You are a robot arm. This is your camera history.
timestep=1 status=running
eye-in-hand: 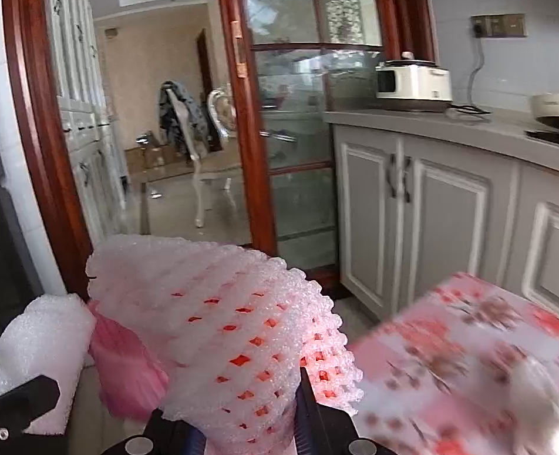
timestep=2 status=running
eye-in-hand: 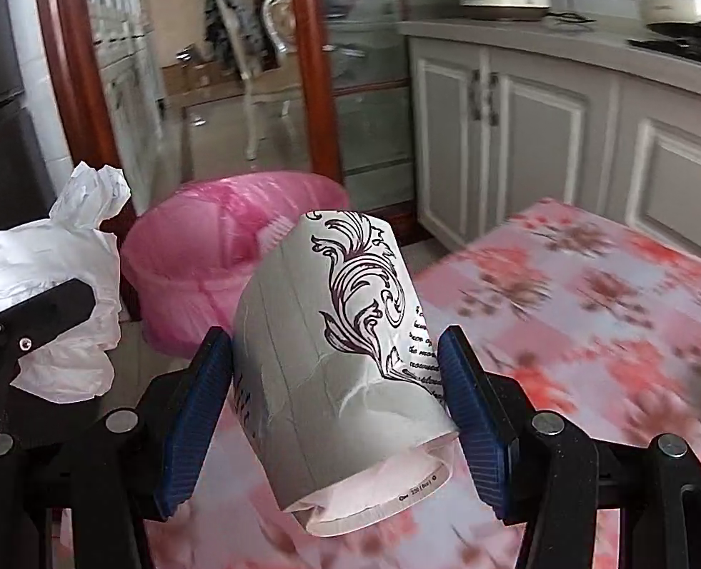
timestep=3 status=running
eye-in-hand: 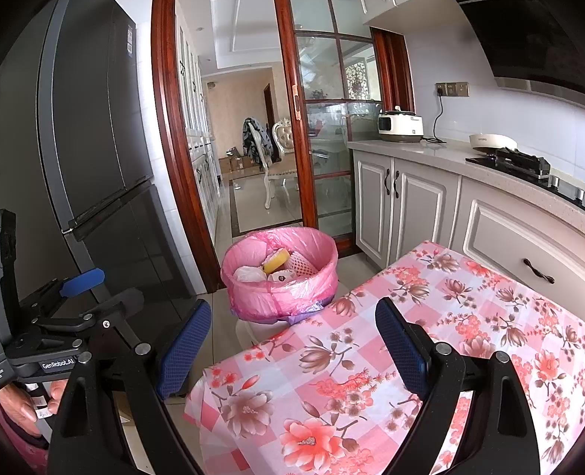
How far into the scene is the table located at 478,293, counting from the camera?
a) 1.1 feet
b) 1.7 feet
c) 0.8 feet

a) 1.1 feet

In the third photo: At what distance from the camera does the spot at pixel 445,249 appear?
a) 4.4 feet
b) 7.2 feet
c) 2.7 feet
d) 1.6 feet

d) 1.6 feet

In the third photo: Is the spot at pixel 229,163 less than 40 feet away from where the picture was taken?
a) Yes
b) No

a) Yes

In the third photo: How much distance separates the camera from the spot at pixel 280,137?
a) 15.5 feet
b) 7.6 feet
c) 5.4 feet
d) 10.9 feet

d) 10.9 feet

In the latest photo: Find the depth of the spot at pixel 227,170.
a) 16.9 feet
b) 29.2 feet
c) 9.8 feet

a) 16.9 feet

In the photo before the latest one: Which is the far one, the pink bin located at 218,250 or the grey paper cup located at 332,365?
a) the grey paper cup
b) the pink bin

b) the pink bin

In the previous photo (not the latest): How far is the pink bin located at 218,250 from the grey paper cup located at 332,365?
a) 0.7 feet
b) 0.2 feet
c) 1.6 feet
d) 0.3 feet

c) 1.6 feet

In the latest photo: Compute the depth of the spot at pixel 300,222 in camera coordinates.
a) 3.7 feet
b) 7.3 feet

b) 7.3 feet

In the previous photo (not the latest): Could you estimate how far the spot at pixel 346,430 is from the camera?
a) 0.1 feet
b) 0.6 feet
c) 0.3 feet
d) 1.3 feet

c) 0.3 feet

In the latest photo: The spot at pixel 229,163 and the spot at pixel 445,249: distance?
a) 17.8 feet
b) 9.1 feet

a) 17.8 feet

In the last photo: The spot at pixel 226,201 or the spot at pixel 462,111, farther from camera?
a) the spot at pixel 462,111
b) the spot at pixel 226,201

b) the spot at pixel 226,201

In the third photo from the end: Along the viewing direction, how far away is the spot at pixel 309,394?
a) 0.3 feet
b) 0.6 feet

a) 0.3 feet

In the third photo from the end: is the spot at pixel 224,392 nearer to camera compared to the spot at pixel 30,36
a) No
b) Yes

b) Yes

